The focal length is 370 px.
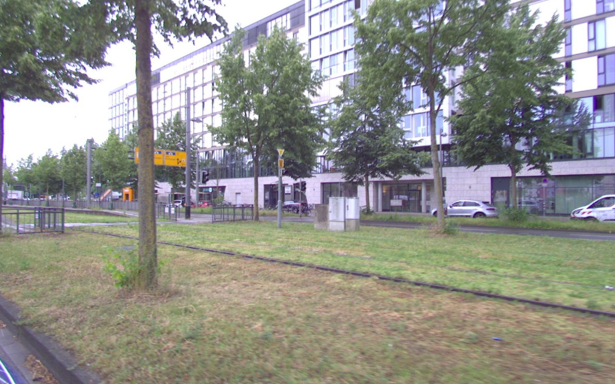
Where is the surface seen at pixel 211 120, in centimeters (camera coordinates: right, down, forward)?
(-1719, -1245, 6506)

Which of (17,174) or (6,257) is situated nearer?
(6,257)

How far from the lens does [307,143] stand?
59.1ft

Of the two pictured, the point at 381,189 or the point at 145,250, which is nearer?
the point at 145,250

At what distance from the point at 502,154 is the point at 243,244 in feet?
62.3

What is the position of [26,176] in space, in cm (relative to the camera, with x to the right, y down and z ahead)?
(-3997, -209, 5087)

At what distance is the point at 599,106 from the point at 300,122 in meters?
31.3

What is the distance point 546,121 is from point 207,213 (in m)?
32.1

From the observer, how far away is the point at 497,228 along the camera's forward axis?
21825 mm

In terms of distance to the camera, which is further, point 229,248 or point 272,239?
point 272,239

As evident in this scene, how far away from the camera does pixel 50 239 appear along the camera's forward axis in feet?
39.7

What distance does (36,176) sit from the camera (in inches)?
1756

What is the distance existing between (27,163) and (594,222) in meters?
64.7

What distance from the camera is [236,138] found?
20.9 m

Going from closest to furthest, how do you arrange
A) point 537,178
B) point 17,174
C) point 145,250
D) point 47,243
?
point 145,250
point 47,243
point 537,178
point 17,174

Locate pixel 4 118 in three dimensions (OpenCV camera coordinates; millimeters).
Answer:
(-9835, -2309, 11548)

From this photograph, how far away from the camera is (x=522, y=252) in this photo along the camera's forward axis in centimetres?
936

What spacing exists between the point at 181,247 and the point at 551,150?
21010mm

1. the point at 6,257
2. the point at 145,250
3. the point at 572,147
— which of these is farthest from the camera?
the point at 572,147

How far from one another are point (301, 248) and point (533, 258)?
17.3 feet

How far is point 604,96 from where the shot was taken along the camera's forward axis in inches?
1198

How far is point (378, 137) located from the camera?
29.6 meters

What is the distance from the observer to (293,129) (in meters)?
17.8
